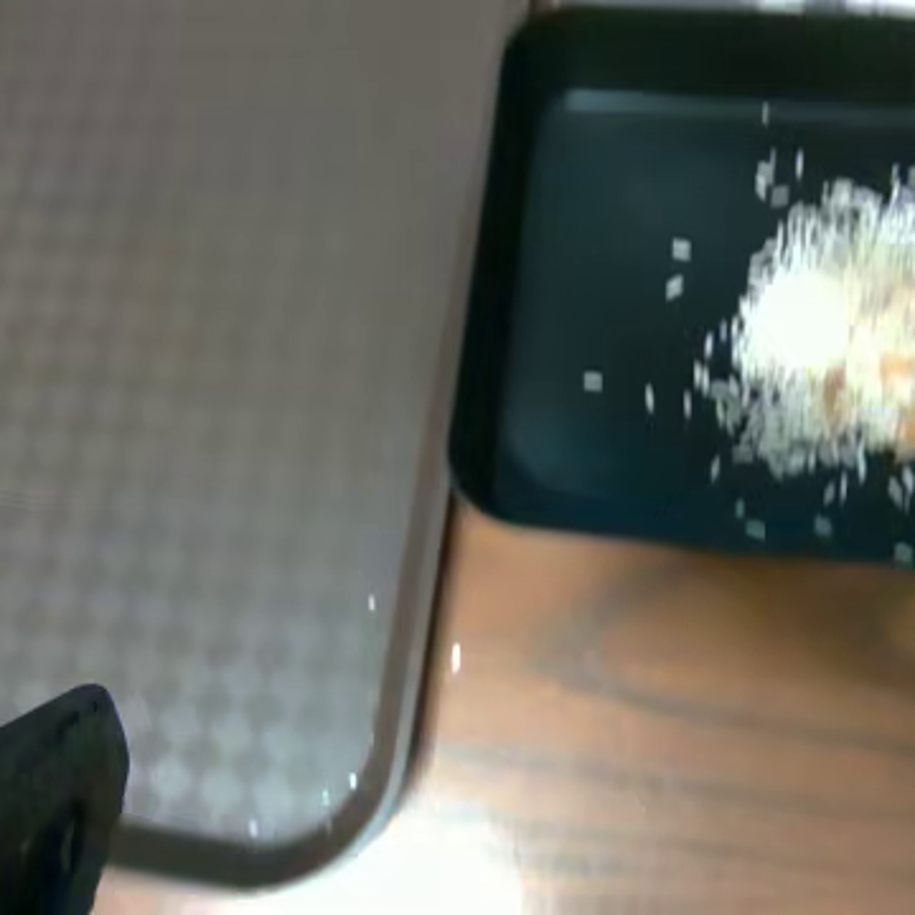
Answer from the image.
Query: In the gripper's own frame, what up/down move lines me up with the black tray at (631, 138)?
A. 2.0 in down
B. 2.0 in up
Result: B. 2.0 in up
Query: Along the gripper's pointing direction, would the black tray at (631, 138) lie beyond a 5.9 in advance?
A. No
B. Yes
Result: B. Yes
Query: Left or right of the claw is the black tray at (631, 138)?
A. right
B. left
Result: A. right
